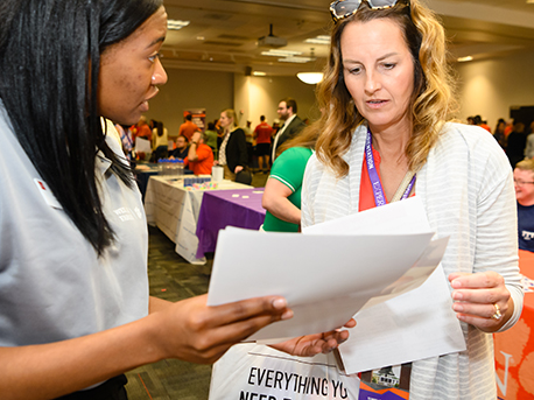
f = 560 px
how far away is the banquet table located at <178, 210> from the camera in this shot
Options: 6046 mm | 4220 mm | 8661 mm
4220 mm
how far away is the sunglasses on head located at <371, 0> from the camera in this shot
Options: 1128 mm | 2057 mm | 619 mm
1128 mm
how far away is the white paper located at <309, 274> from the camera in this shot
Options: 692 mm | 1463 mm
692 mm
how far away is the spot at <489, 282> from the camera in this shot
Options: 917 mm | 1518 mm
917 mm
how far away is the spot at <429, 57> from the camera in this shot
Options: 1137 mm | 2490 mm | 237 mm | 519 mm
1137 mm
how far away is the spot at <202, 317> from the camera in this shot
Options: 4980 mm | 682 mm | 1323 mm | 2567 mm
682 mm
